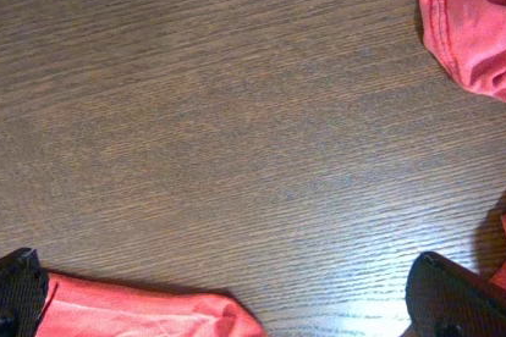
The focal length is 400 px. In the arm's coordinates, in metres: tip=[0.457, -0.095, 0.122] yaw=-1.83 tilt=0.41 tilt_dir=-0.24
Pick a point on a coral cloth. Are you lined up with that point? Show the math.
Coral cloth: pixel (108, 315)
Going straight down, the gripper lands at: (227, 183)
Gap right in the picture ≈ -0.068 m
Gap up in the picture ≈ -0.076 m
Picture right, in the arm's axes = (cos(yaw), sin(yaw)) = (cos(-1.83), sin(-1.83)) = (-0.256, -0.967)
Picture up, in the arm's axes = (-sin(yaw), cos(yaw)) = (0.967, -0.256)
Move = gap right × picture right + gap up × picture up = -0.068 × (-0.256, -0.967) + (-0.076) × (0.967, -0.256) = (-0.056, 0.085) m
Target = tip + move = (0.457, -0.095) + (-0.056, 0.085) = (0.401, -0.010) m
Length of the move = √((-0.056)² + 0.085²) = 0.102 m
Lined up (within 0.02 m)? 0.102 ≥ 0.02, so no
